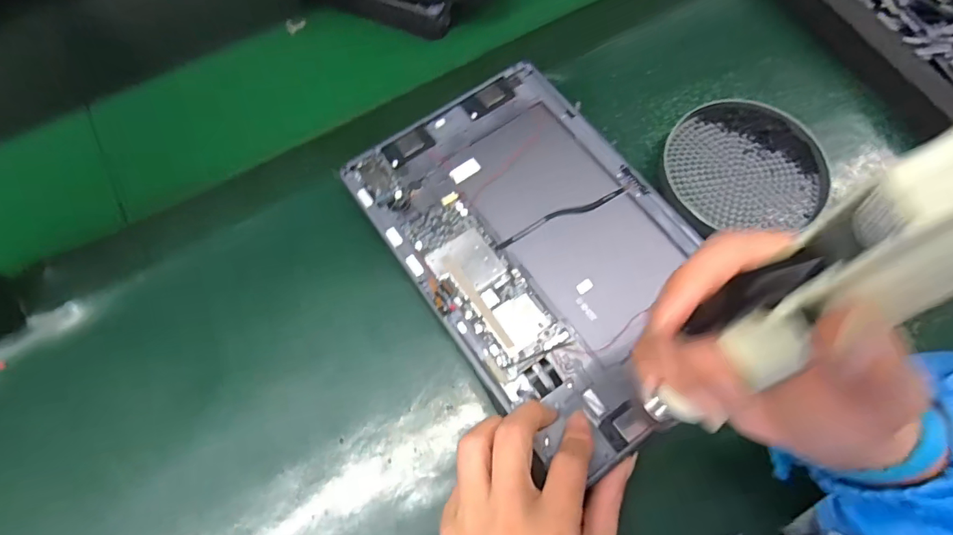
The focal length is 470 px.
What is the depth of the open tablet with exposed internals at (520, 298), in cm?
31.4
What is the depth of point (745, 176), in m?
0.342
